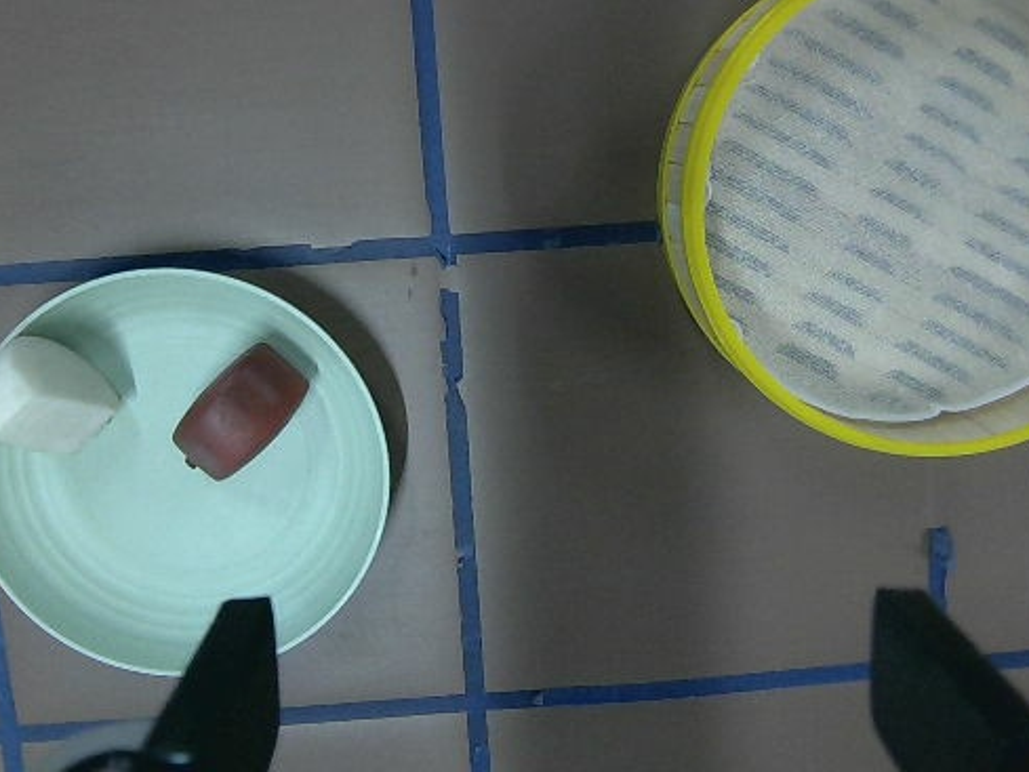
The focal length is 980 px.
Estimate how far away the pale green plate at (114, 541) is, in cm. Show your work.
Real span ≈ 19.6 cm
Edges: (84, 652), (271, 295)
Apparent span = √((271 − 84)² + (652 − 295)²) = 403 px
Depth = focal length × real span / apparent span = 980 × 19.6 / 403 = 47.7 cm
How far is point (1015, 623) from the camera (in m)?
0.508
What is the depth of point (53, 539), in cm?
47.4
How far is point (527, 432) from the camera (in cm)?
48.4
